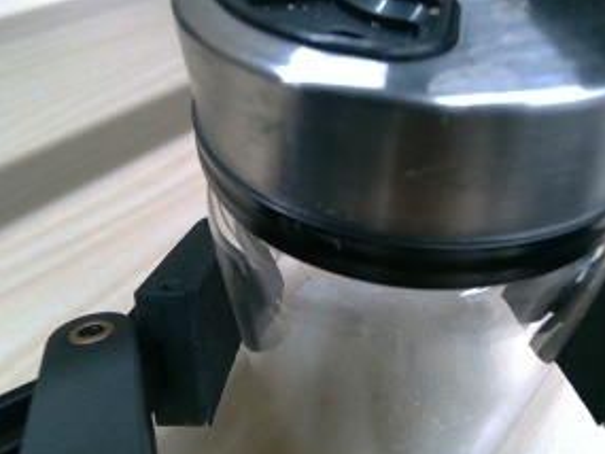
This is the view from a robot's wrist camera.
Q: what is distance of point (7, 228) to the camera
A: 8 in
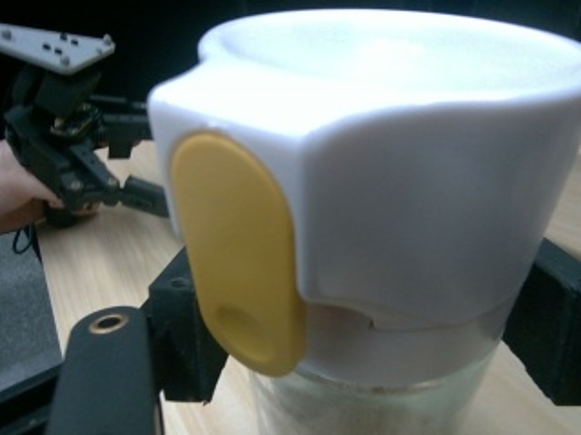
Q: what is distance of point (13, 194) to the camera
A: 13 in
